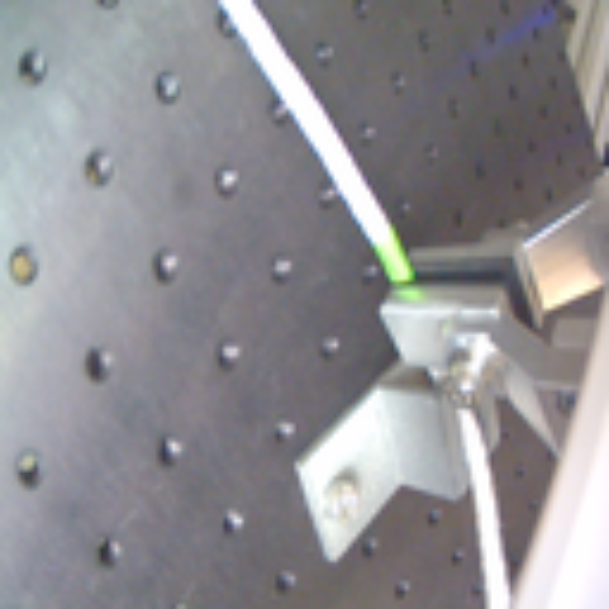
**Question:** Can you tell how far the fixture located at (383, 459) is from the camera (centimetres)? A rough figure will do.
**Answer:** Approx. 16 cm

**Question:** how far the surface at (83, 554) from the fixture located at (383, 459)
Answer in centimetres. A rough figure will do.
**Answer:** Approx. 10 cm

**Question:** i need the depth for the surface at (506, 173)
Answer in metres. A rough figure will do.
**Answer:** Approx. 0.22 m

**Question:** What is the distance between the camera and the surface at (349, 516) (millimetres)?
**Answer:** Approx. 148 mm

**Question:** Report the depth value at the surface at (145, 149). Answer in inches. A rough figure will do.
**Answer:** Approx. 5 in

